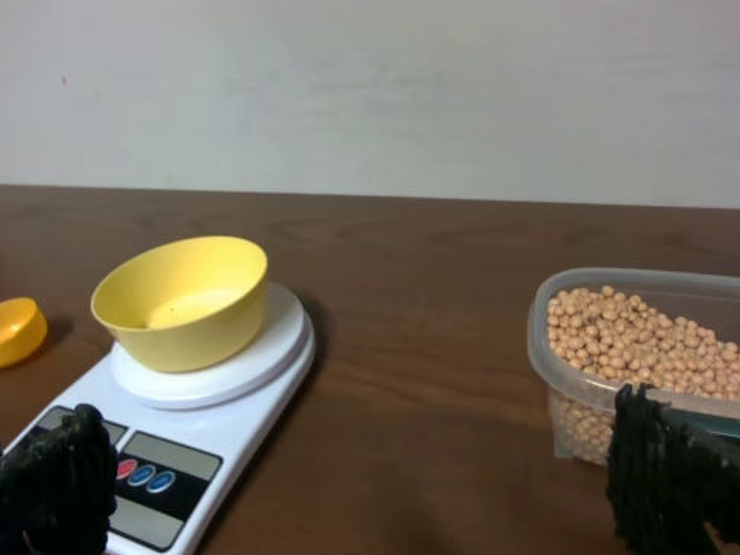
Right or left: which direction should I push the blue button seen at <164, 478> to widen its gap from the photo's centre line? left
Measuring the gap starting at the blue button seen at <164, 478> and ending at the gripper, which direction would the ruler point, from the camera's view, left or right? right
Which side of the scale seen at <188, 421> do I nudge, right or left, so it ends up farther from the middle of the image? right
